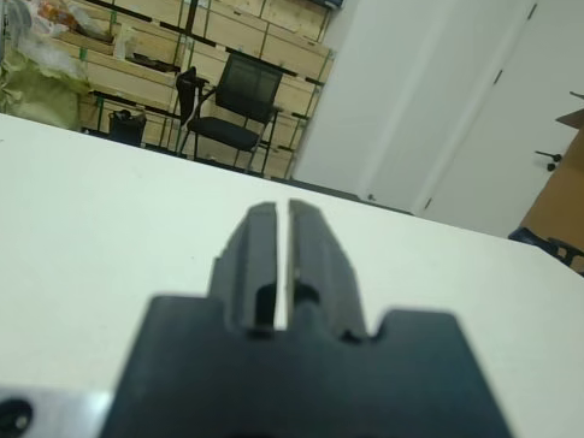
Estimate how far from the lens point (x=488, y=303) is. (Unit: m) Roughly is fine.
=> 0.5 m.
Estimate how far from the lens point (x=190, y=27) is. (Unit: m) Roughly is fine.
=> 2.6 m.
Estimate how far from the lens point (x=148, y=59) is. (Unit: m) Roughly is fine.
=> 2.6 m.
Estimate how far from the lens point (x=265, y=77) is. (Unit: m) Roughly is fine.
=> 2.5 m.
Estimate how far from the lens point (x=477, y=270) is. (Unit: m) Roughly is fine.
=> 0.6 m.
